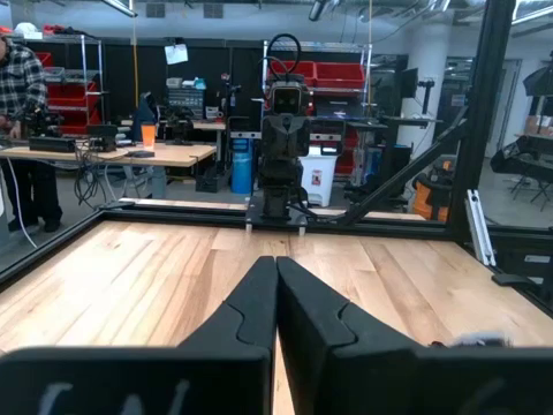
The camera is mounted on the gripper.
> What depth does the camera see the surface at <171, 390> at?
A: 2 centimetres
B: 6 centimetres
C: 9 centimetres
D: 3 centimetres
D: 3 centimetres
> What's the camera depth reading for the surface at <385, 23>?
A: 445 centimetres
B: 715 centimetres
A: 445 centimetres
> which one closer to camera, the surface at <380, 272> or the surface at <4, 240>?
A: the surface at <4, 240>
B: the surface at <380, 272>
B: the surface at <380, 272>
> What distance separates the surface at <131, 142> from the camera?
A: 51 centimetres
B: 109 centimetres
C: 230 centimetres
C: 230 centimetres
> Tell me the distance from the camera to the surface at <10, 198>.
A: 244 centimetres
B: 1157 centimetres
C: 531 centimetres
A: 244 centimetres
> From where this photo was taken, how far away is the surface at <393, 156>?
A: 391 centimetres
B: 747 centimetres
A: 391 centimetres
